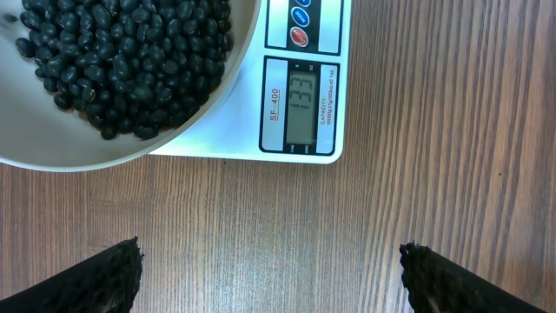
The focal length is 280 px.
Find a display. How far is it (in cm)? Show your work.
Pixel: (300, 134)
Edge pixels: (300, 143), (303, 72)
Size in the image = √((303 - 300)² + (143 - 72)²) = 71 px
True size ≈ 5.1 cm
Depth = focal length × true size / size in the image = 280 × 5.1 / 71 = 20.1 cm
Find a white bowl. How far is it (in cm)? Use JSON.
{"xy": [50, 142], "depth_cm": 14.5}
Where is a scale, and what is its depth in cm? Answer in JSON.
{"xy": [276, 123], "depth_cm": 19.9}
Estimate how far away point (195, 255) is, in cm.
22.0
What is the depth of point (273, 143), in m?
0.199
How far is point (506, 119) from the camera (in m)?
0.225
